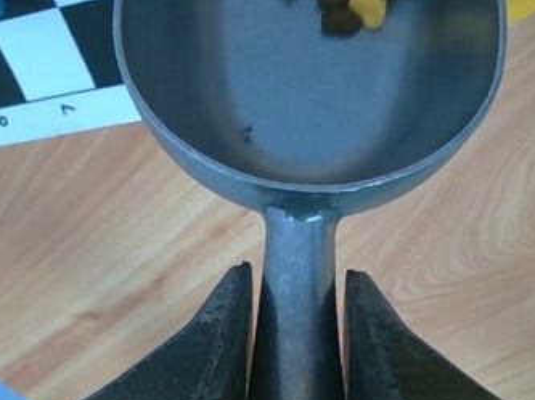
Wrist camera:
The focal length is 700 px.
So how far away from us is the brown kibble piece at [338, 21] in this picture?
~0.168 m.
